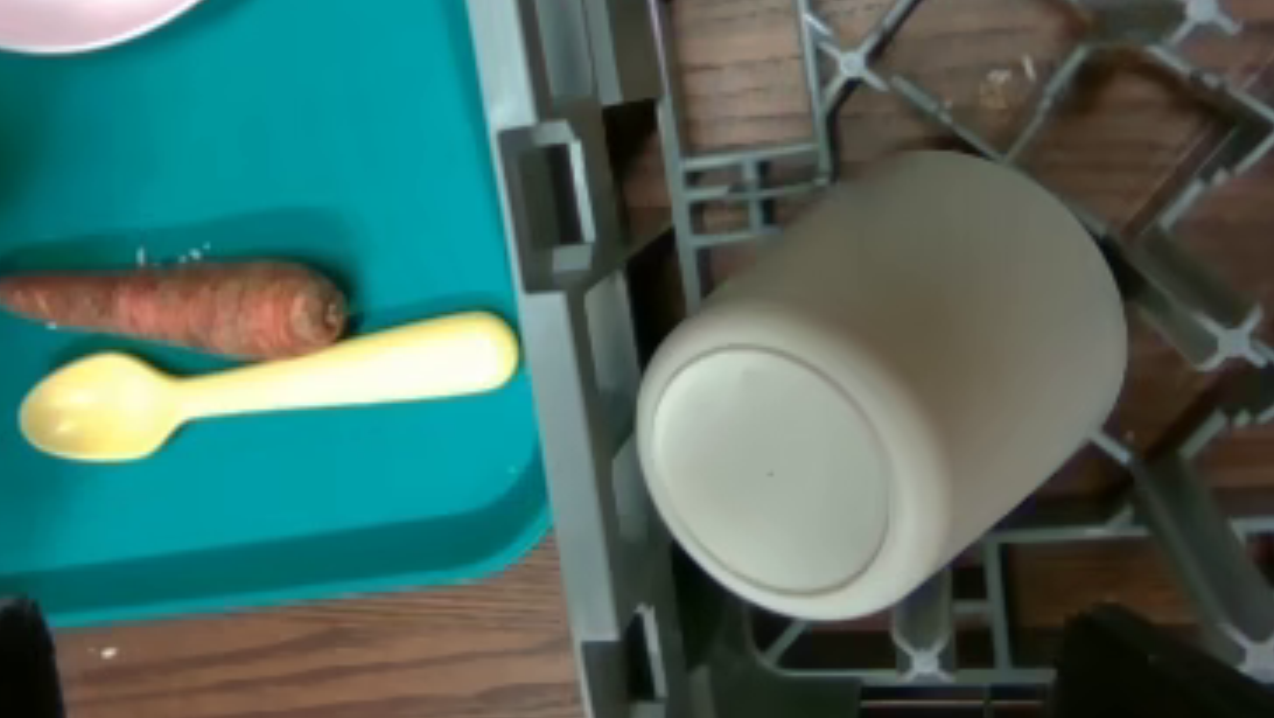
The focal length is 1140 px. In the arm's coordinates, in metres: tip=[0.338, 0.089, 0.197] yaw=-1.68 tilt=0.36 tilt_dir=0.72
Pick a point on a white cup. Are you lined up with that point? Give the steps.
White cup: at (883, 383)
Where the gripper would land: (709, 352)
Offset right in the picture ≈ 0.027 m
Offset up in the picture ≈ 0.000 m
Picture right, in the arm's axes = (cos(yaw), sin(yaw)) = (cos(-1.68), sin(-1.68)) = (-0.109, -0.994)
Picture up, in the arm's axes = (-sin(yaw), cos(yaw)) = (0.994, -0.109)
Move = offset right × picture right + offset up × picture up = 0.027 × (-0.109, -0.994) + 0.000 × (0.994, -0.109) = (-0.003, -0.027) m
Target = tip + move = (0.338, 0.089) + (-0.003, -0.027) = (0.335, 0.062) m
Length of the move = √((-0.003)² + (-0.027)²) = 0.027 m
Lined up (within 0.02 m)? 0.027 ≥ 0.02, so no
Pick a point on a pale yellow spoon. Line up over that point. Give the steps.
Pale yellow spoon: at (106, 408)
Where the gripper would land: (709, 352)
Offset right in the picture ≈ -0.192 m
Offset up in the picture ≈ -0.060 m
Picture right, in the arm's axes = (cos(yaw), sin(yaw)) = (cos(-1.68), sin(-1.68)) = (-0.109, -0.994)
Picture up, in the arm's axes = (-sin(yaw), cos(yaw)) = (0.994, -0.109)
Move = offset right × picture right + offset up × picture up = -0.192 × (-0.109, -0.994) + (-0.060) × (0.994, -0.109) = (-0.039, 0.197) m
Target = tip + move = (0.338, 0.089) + (-0.039, 0.197) = (0.299, 0.286) m
Length of the move = √((-0.039)² + 0.197²) = 0.201 m
Lined up already (within 0.02 m)? 0.201 ≥ 0.02, so no
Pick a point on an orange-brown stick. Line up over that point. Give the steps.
Orange-brown stick: at (253, 313)
Where the gripper would land: (709, 352)
Offset right in the picture ≈ -0.133 m
Offset up in the picture ≈ -0.024 m (measured parallel to the ground, though from here the point appears above the landing spot)
Picture right, in the arm's axes = (cos(yaw), sin(yaw)) = (cos(-1.68), sin(-1.68)) = (-0.109, -0.994)
Picture up, in the arm's axes = (-sin(yaw), cos(yaw)) = (0.994, -0.109)
Move = offset right × picture right + offset up × picture up = -0.133 × (-0.109, -0.994) + (-0.024) × (0.994, -0.109) = (-0.009, 0.135) m
Target = tip + move = (0.338, 0.089) + (-0.009, 0.135) = (0.329, 0.224) m
Length of the move = √((-0.009)² + 0.135²) = 0.135 m
Lined up already (within 0.02 m)? 0.135 ≥ 0.02, so no
